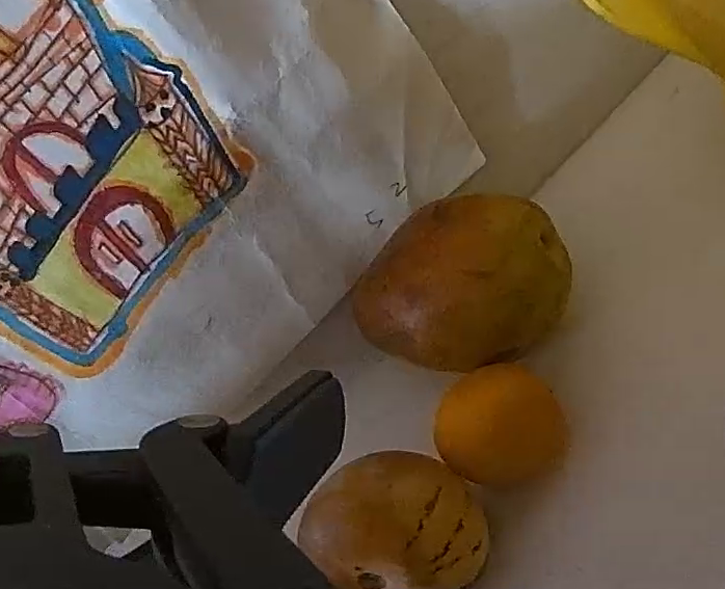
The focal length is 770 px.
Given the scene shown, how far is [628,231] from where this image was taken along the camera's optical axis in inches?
9.18

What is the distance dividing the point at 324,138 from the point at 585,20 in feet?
0.322

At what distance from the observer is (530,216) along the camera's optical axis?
20.9 cm

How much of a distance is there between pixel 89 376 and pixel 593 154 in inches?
7.04

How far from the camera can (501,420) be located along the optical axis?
0.657 feet

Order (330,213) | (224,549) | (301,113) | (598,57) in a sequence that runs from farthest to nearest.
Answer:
(598,57) → (330,213) → (301,113) → (224,549)

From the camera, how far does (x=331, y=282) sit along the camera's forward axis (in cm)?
23.9

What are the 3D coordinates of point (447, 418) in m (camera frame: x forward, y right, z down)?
(0.204, 0.022, 0.033)

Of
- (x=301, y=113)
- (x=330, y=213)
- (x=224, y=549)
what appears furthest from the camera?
(x=330, y=213)

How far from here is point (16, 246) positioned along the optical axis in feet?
0.606

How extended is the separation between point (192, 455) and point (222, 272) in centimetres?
13.2

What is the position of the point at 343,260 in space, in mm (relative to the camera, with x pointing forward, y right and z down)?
(238, -6, -10)

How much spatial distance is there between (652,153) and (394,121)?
0.293 ft

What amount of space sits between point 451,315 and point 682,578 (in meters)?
0.092

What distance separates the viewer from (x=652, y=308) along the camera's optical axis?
21.6 centimetres

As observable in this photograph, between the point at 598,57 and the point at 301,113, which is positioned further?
the point at 598,57

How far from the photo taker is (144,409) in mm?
226

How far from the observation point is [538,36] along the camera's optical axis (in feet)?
0.765

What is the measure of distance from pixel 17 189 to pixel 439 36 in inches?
4.97

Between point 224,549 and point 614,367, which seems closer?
point 224,549

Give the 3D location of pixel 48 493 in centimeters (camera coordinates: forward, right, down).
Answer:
(7.7, -3.4, 2.2)

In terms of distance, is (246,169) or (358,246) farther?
(358,246)

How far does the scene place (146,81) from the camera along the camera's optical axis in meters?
0.180
